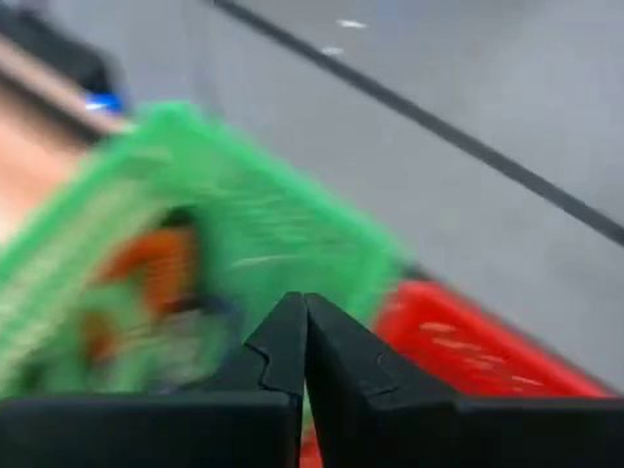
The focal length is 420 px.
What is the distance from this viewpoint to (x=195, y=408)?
0.034 m

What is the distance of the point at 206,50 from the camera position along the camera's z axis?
4.467ft

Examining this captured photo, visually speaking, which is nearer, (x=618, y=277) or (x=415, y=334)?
(x=415, y=334)

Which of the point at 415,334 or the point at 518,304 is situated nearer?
the point at 415,334

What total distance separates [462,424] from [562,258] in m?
1.450

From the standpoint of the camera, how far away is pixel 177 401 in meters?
0.034

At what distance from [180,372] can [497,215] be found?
4.285ft

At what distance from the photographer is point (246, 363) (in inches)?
2.62

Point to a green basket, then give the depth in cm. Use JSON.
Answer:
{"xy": [52, 324], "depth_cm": 15.0}

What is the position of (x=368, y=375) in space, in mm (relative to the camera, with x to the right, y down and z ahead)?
(8, 22, 66)

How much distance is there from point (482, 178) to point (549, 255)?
0.292 metres

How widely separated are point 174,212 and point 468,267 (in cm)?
116.3

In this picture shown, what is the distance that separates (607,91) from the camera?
1.521 meters

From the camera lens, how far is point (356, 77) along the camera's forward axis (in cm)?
141.1

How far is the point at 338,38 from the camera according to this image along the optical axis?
1.440 metres

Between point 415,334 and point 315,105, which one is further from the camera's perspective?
point 315,105

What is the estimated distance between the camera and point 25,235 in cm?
13.2

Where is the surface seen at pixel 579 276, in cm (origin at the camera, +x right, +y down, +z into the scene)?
(76.4, 12.2, 128.7)
